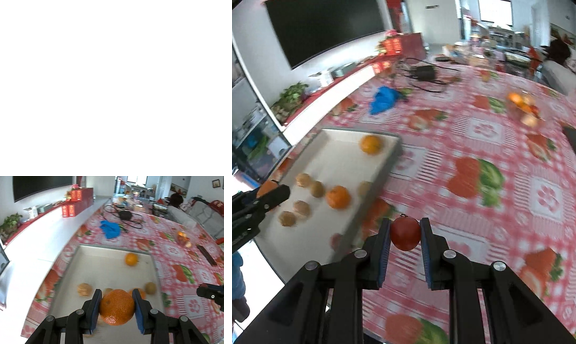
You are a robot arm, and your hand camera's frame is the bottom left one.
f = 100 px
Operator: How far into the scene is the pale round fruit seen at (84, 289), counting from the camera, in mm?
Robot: Around 191 mm.
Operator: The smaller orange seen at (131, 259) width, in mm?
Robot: roughly 38 mm
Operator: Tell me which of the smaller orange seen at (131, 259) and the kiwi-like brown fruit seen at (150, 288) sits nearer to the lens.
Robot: The kiwi-like brown fruit is nearer.
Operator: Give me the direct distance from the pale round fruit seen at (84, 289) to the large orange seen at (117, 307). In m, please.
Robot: Best guess: 0.120 m.
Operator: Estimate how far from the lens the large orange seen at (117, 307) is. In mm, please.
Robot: The depth is 89 mm.
